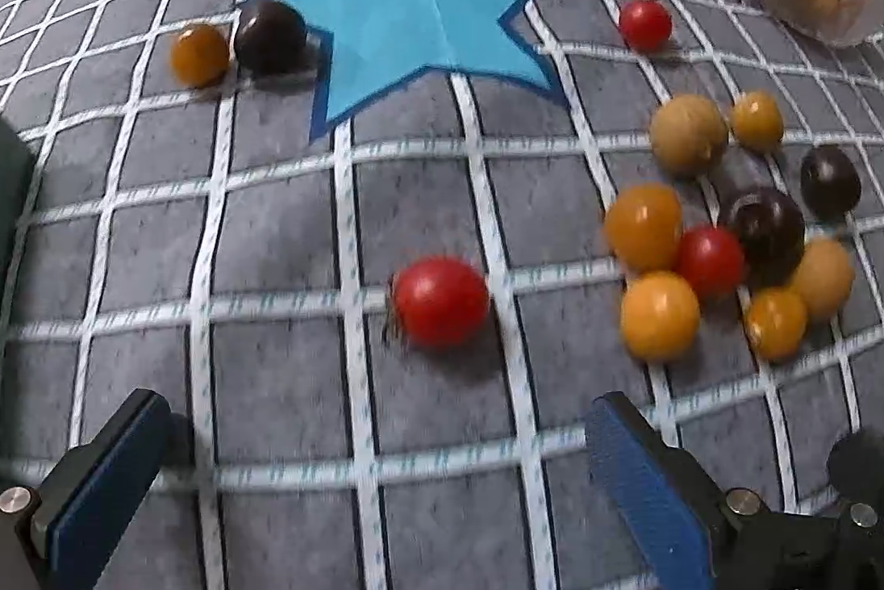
the red cherry tomato at pixel (440, 295) aperture needed (inches) ... 0.9
the red cherry tomato at pixel (440, 295) distance from the small red round fruit at pixel (642, 21) (inches) ... 5.5
camera depth of the small red round fruit at pixel (642, 21) (inches) ... 6.1
